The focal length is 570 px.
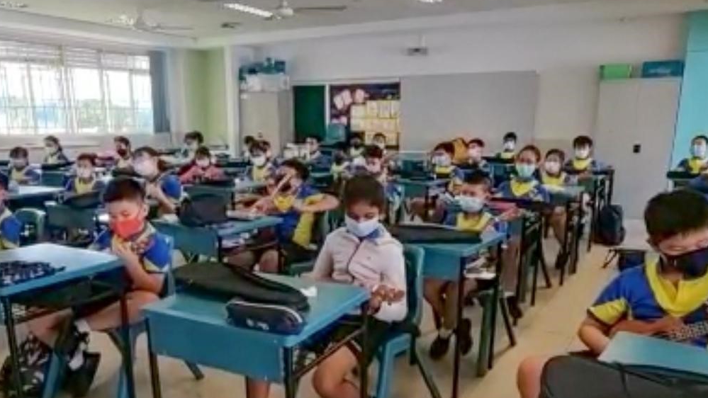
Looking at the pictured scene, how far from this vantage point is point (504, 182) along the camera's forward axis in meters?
5.72

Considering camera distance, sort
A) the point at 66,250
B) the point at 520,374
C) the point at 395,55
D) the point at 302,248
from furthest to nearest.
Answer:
the point at 395,55, the point at 302,248, the point at 66,250, the point at 520,374

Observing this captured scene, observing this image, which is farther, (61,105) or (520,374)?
(61,105)

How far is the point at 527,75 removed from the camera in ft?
29.0

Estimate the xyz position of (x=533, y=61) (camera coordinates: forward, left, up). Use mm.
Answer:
(8889, -2705, 2068)

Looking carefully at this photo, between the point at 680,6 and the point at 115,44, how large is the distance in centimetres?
884

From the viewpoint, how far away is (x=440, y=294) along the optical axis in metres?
3.19

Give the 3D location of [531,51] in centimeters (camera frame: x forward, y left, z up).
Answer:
(888, -268, 221)

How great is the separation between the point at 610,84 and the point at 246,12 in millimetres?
5147

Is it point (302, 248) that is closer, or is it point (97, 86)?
point (302, 248)

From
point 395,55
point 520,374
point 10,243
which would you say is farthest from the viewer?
point 395,55

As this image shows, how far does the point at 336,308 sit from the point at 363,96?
9.17 metres

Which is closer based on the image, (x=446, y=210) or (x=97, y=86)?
(x=446, y=210)

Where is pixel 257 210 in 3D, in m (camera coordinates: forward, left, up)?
(4.11, 0.70, -0.09)

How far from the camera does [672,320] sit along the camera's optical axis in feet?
5.82

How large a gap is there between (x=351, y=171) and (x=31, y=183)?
3698mm

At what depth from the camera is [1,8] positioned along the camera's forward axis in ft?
25.5

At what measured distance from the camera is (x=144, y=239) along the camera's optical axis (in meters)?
2.68

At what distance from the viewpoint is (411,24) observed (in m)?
9.13

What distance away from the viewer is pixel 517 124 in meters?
9.00

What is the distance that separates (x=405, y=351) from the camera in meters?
2.72

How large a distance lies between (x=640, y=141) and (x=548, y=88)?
150 centimetres

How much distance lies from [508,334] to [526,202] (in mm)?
1386
